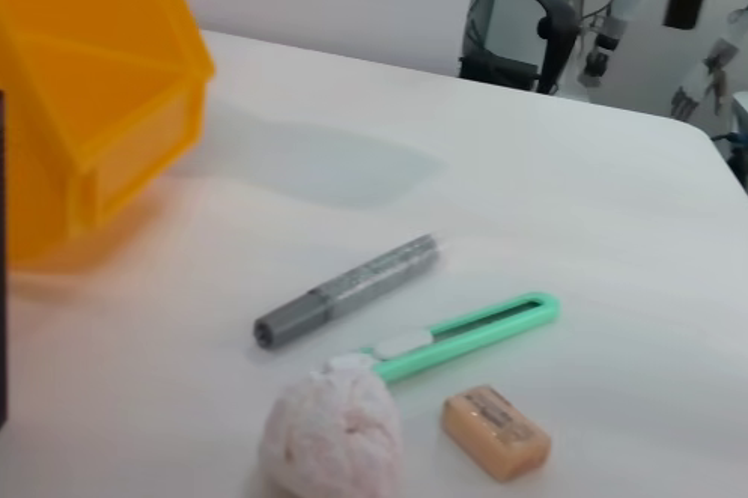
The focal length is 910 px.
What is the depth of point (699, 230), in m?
0.52
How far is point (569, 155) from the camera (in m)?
0.60
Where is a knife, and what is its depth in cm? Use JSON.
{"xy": [467, 337], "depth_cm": 35.8}
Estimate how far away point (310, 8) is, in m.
0.74
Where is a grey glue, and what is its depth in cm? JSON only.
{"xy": [348, 292], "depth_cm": 37.2}
